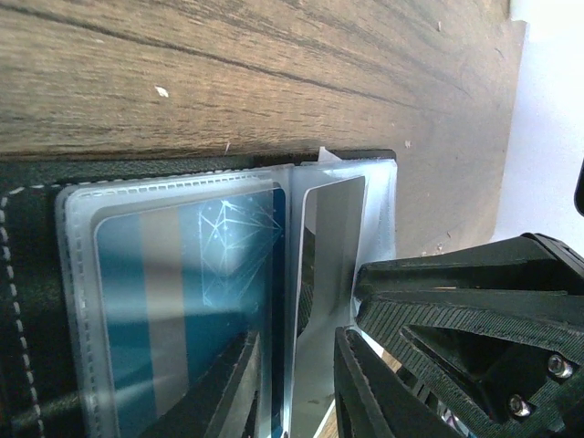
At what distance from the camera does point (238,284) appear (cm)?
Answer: 9.0 centimetres or so.
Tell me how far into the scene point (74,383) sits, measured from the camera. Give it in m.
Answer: Approximately 0.063 metres.
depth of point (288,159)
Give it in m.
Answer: Close to 0.112 metres.
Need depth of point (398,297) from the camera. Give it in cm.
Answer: 12.2 centimetres from the camera.
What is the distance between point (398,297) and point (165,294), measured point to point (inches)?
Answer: Best guess: 3.1 inches.
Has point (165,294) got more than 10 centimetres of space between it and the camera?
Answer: No.
